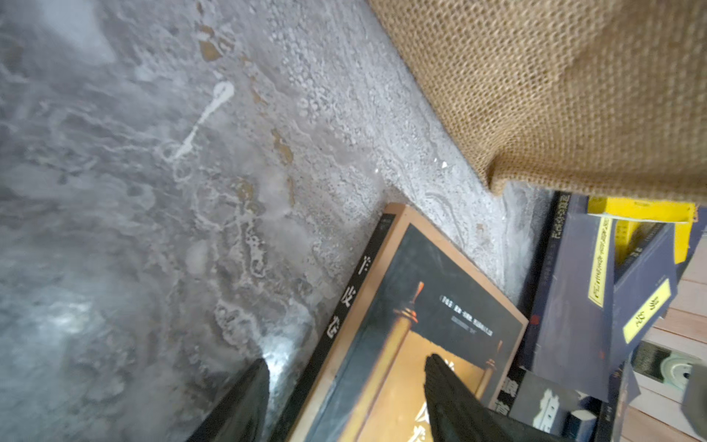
The yellow label @ [629, 330] and the yellow book @ [629, 209], which one is more close to the robot fingers?
Answer: the yellow book
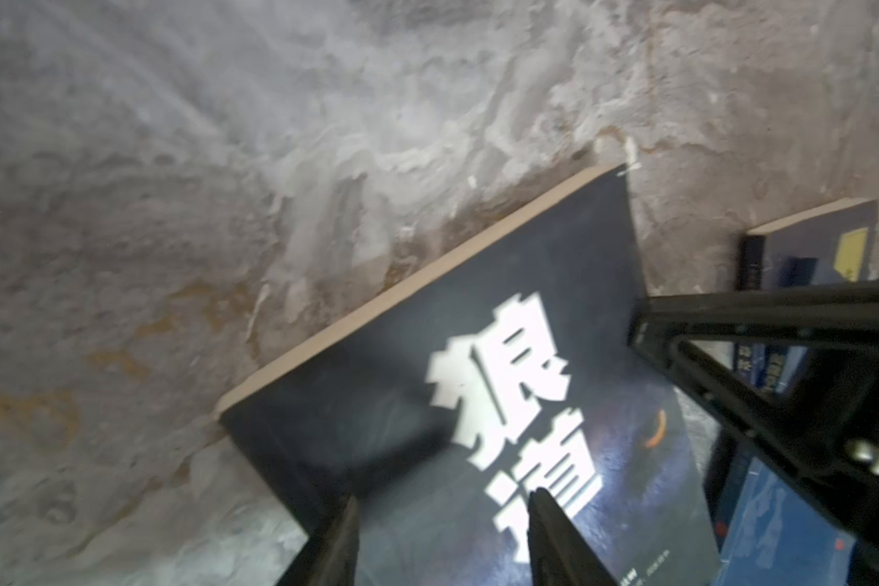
The yellow label @ [853, 239] and the black wolf-eye book @ [478, 390], which one is more close to the robot fingers?
Answer: the black wolf-eye book
